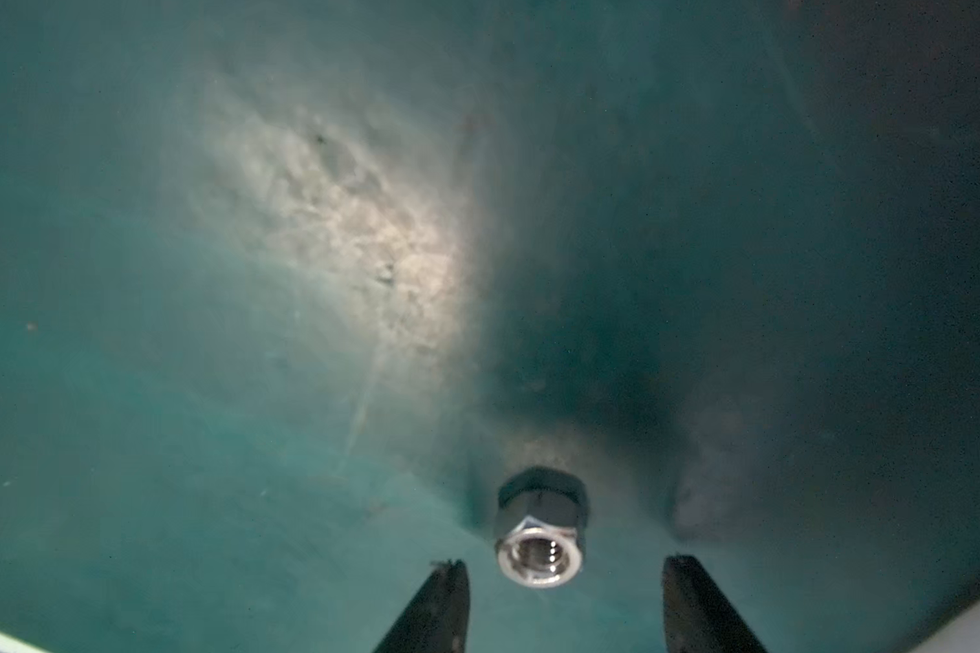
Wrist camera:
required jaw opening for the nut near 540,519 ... 19 mm
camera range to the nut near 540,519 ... 90 mm
